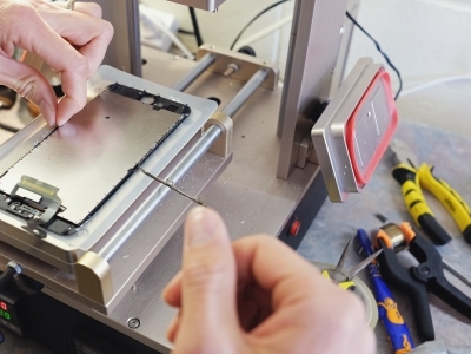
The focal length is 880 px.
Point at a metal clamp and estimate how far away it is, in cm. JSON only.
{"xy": [239, 65], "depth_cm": 110.1}
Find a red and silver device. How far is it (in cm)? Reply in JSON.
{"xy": [356, 130], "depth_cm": 90.2}
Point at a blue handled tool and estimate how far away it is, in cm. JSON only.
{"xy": [386, 303], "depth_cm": 92.8}
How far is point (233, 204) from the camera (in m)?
0.944
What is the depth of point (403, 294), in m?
0.953
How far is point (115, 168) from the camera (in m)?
0.857
